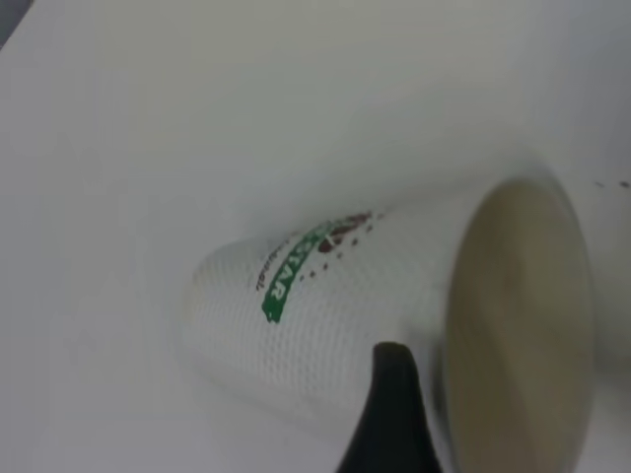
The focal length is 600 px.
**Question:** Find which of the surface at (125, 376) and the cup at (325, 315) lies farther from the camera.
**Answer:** Farther: the surface at (125, 376)

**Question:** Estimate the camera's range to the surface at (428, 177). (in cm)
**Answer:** 24.2 centimeters.

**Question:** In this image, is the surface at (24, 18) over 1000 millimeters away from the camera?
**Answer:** No

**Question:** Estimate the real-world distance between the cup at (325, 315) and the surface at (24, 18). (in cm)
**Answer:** ~33.6 centimeters

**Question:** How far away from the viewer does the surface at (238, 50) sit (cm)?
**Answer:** Depth: 29.5 centimeters.

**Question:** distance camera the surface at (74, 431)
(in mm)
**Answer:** Approximately 400 millimeters.

